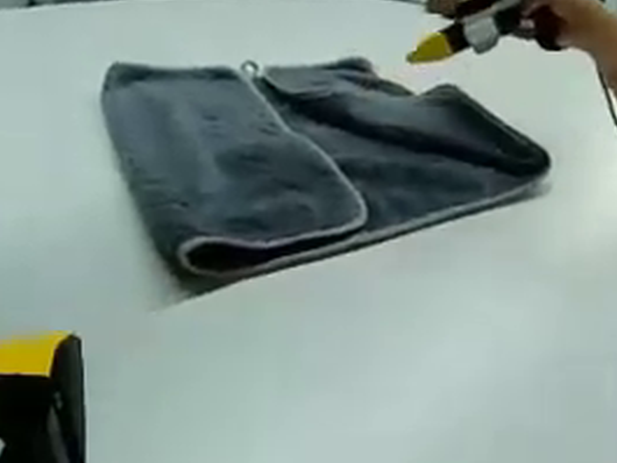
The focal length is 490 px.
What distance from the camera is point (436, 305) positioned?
0.990ft

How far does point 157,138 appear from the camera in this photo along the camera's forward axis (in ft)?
1.330

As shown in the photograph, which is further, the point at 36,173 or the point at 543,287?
the point at 36,173

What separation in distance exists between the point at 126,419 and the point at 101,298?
8.6 centimetres

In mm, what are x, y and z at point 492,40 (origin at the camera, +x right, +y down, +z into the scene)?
(184, -187, 441)

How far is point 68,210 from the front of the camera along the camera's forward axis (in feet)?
1.094

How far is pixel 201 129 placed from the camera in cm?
43.3

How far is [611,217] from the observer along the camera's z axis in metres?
0.411

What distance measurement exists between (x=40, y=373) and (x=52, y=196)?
29.1 cm

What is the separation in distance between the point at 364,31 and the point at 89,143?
2.313 ft

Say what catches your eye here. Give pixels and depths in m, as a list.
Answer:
- towel [296, 161]: 0.406 m
- table [296, 429]: 0.222 m

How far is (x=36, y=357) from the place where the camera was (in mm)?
98

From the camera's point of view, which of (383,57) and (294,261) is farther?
(383,57)

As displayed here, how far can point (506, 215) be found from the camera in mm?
402

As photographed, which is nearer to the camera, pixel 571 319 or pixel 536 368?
pixel 536 368

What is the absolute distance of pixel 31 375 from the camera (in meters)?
0.091

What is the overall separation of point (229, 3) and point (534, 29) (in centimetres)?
80.1

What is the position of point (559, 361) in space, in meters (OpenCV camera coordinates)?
(0.146, 0.085, 0.263)
